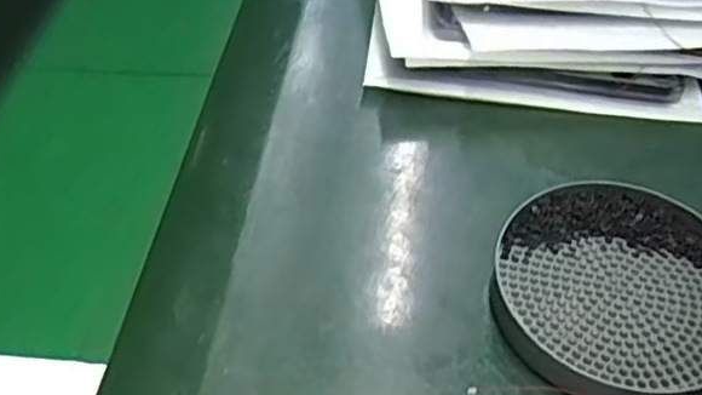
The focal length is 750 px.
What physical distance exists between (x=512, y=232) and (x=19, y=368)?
226 mm

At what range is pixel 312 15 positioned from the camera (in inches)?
19.23

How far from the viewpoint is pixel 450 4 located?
0.429 meters

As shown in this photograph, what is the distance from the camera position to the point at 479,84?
0.433 metres

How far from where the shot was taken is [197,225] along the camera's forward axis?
0.371 meters

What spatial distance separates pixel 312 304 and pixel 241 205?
0.221 ft

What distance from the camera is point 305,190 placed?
15.16 inches

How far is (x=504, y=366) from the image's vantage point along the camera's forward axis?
0.319 metres

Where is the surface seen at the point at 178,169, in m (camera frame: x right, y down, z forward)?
(-0.090, -0.015, 0.401)

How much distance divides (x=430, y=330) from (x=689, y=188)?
17.1 cm

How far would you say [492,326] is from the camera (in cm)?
33.1

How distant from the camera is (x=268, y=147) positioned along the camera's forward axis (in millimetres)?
403

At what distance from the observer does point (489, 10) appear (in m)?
0.430

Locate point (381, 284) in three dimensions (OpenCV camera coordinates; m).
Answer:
(0.015, 0.040, 0.346)

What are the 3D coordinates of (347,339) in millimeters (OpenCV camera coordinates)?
(-1, 62, 329)
